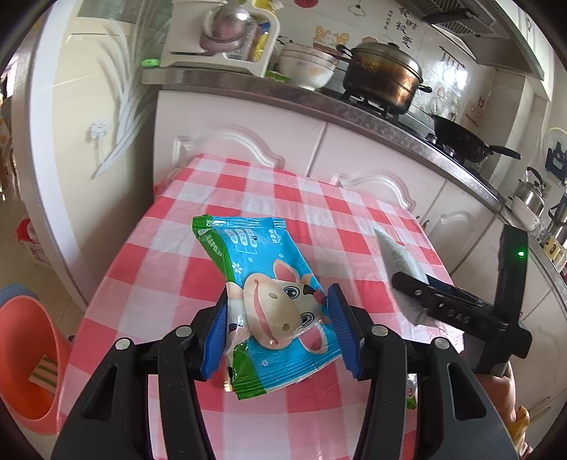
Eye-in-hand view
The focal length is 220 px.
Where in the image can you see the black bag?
no black bag in this image
Give the 3D distance separating pixel (x=159, y=224) and pixel (x=213, y=247). [millimetres]
about 199 millimetres
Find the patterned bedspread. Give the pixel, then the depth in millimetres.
not in this picture
Depth estimate for pixel (x=125, y=287), please. [millimetres]
about 185 millimetres
Can the camera see the red-checked table right now? Reply YES or NO.
YES
